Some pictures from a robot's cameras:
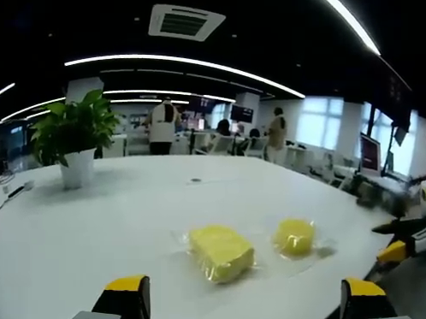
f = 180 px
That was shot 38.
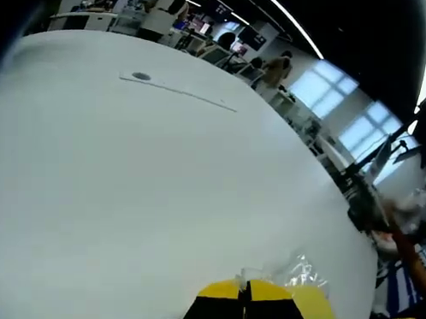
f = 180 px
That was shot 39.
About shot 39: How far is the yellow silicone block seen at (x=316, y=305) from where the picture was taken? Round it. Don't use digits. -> nine centimetres
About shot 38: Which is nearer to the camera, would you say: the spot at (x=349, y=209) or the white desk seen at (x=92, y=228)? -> the white desk seen at (x=92, y=228)
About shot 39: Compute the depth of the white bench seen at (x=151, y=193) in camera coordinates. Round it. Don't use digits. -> fifteen centimetres
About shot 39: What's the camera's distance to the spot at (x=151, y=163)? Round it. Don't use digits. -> eighteen centimetres
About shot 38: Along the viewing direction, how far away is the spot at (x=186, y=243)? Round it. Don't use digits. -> thirty centimetres
